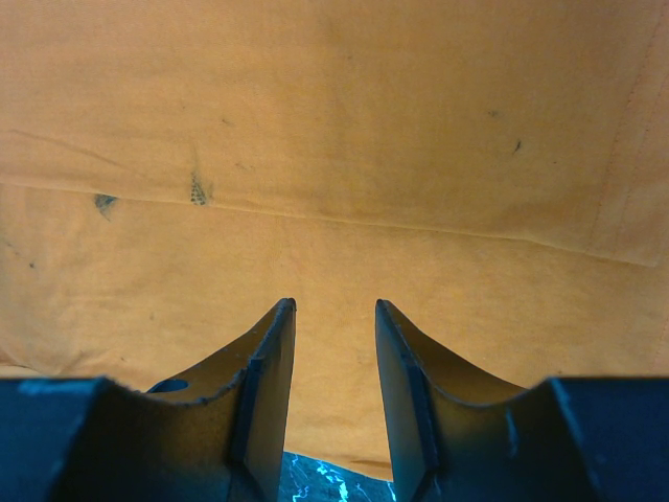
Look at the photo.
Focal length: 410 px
Q1. Forward distance along the tool axis, fingertips to the cloth at (454,161)? No need to be exact.
A1. 42mm

Q2. Lateral shift needed to align the end effector with the cloth at (454,161)? No need to be exact.
A2. right by 45mm

